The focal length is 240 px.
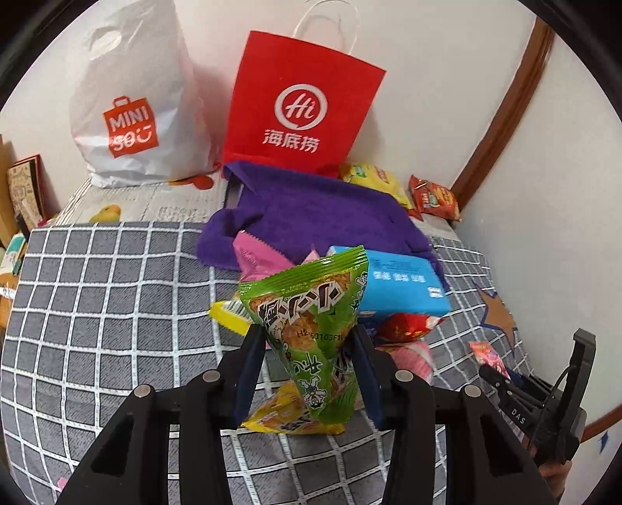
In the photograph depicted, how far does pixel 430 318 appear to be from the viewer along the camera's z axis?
239 mm

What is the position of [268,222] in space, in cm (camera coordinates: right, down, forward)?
(-5.5, -6.9, 33.9)

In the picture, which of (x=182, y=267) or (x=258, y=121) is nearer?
(x=182, y=267)

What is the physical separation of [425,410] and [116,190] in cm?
46.5

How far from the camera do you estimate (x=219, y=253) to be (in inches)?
9.89

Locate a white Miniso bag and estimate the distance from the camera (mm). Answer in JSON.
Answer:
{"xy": [132, 112], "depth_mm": 216}

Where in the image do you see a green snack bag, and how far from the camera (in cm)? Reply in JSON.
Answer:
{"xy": [311, 307], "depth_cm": 10.1}

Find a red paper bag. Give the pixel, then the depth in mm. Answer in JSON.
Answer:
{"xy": [295, 108], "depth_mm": 327}

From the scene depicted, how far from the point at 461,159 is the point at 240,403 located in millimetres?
810

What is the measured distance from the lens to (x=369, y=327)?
233 millimetres

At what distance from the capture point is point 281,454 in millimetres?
155

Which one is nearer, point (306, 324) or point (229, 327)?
point (306, 324)

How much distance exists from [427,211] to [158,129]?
62.8cm

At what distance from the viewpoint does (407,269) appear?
0.274 m

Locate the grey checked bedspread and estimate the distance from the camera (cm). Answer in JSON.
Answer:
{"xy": [109, 295], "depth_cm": 19.2}

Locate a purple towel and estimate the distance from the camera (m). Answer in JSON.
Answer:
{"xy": [311, 209], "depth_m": 0.395}

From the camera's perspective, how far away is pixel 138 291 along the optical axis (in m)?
0.207

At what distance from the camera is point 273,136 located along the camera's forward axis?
36.0 centimetres

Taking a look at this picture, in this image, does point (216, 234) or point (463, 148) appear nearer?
point (216, 234)

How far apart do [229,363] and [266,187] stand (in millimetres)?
363

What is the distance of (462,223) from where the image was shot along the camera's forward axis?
66.4cm

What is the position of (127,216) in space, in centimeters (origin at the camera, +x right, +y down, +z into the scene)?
(-25.8, -7.6, 26.8)
